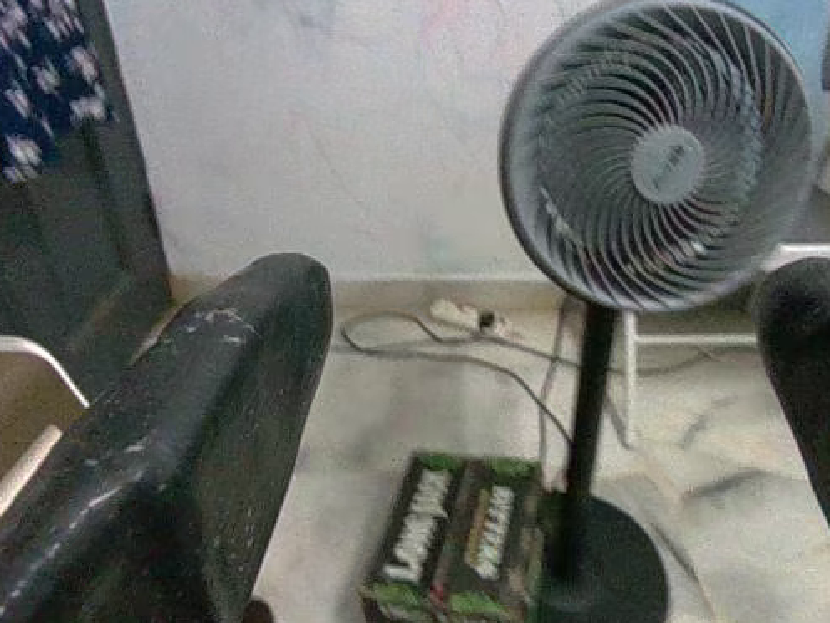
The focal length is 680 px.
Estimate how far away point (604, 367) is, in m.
0.763
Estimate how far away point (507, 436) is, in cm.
113.6
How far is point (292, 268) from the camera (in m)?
0.086
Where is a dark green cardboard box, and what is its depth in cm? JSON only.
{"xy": [450, 590], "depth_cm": 77.4}
